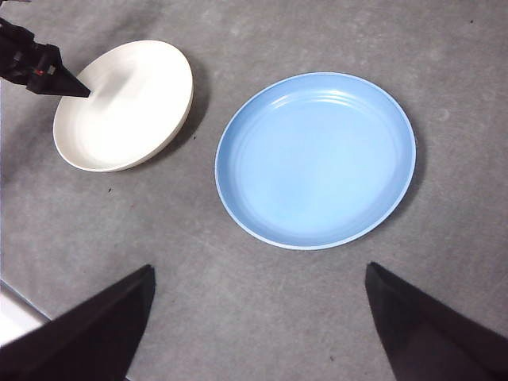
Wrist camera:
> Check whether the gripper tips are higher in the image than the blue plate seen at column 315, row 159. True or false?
false
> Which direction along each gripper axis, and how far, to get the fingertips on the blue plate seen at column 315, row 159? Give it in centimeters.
right: 5.8 centimeters / down: 3.6 centimeters / forward: 26.0 centimeters
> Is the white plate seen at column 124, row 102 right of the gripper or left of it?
left
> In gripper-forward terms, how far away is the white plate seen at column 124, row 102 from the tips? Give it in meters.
0.395 meters
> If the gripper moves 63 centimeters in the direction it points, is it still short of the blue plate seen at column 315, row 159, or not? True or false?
false
